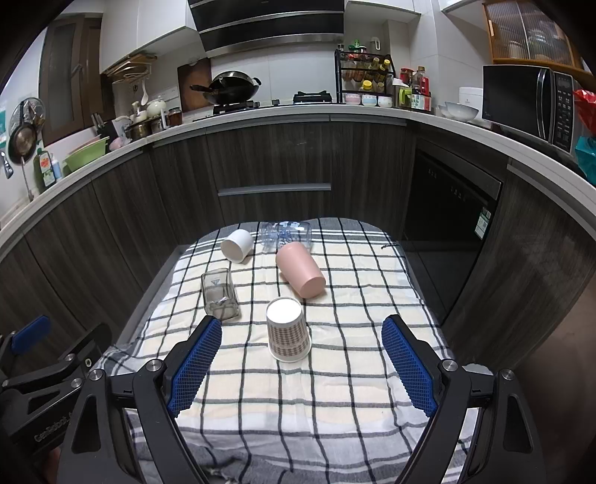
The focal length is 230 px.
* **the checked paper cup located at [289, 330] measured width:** 60 mm
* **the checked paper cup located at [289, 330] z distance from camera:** 308 mm
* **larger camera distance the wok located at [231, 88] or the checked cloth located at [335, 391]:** the wok
